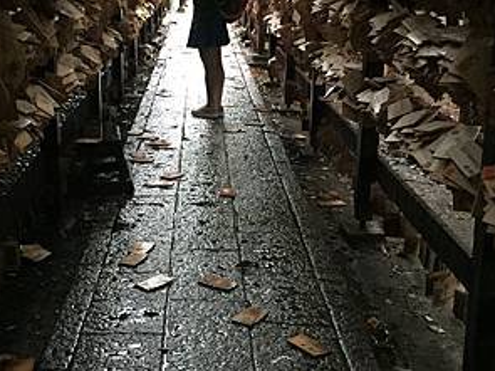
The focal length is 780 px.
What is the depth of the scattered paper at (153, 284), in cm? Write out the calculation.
Endpoints: (137, 289), (171, 276)
True size ≈ 20.1 cm
Size in pixels = sqrt((171 - 137)^2 + (289 - 276)^2) = 36 px
Distance from the camera = focal length * true size / size in pixels = 780 * 20.1 / 36 = 435.5 cm
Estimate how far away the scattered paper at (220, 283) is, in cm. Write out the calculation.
Endpoints: (200, 278), (235, 288)
True size ≈ 20.6 cm
Size in pixels = sqrt((235 - 200)^2 + (288 - 278)^2) = 36 px
Distance from the camera = focal length * true size / size in pixels = 780 * 20.6 / 36 = 446.3 cm
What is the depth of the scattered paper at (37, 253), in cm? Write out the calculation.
Endpoints: (19, 253), (51, 253)
True size ≈ 19.4 cm
Size in pixels = 51 - 19 = 32 px
Distance from the camera = focal length * true size / size in pixels = 780 * 19.4 / 32 = 472.9 cm
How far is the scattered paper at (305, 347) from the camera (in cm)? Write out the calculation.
Endpoints: (290, 336), (325, 356)
True size ≈ 18.9 cm
Size in pixels = sqrt((325 - 290)^2 + (356 - 336)^2) = 40 px
Distance from the camera = focal length * true size / size in pixels = 780 * 18.9 / 40 = 368.5 cm
